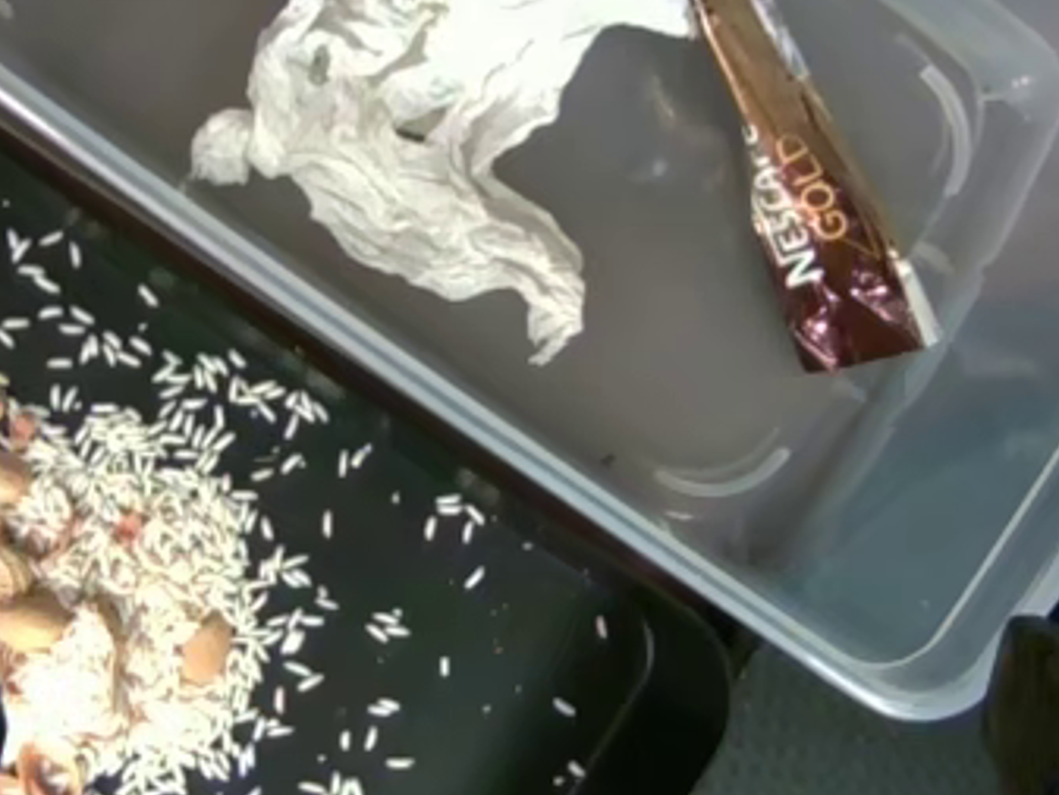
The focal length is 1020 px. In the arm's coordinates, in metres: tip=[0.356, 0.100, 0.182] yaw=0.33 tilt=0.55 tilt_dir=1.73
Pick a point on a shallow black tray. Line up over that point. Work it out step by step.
Shallow black tray: at (441, 696)
Spot straight below the gripper: (427, 500)
Offset right in the image: about 0.005 m
Offset up in the image: about -0.053 m
Image right, in the arm's axes = (cos(yaw), sin(yaw)) = (cos(0.33), sin(0.33)) = (0.946, 0.324)
Image up, in the arm's axes = (-sin(yaw), cos(yaw)) = (-0.324, 0.946)
Move = offset right * image right + offset up * image up = 0.005 * (0.946, 0.324) + (-0.053) * (-0.324, 0.946) = (0.022, -0.049) m
Goal = tip + move = (0.356, 0.100) + (0.022, -0.049) = (0.378, 0.051) m
Length of the move = sqrt(0.022^2 + (-0.049)^2) = 0.054 m
Lined up before moving (within 0.02 m)? 0.054 >= 0.02, so no
